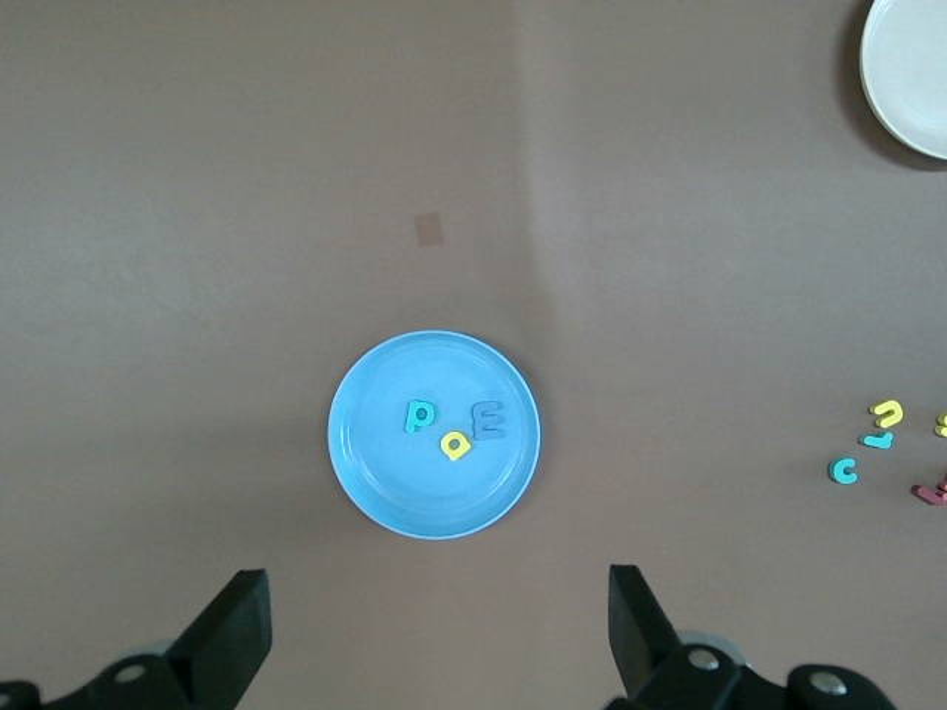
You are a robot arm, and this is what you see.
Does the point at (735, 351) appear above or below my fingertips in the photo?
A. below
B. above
B. above
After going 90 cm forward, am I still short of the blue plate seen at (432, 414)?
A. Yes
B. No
B. No
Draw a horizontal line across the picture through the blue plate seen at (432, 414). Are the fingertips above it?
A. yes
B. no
B. no
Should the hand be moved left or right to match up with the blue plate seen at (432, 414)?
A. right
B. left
B. left
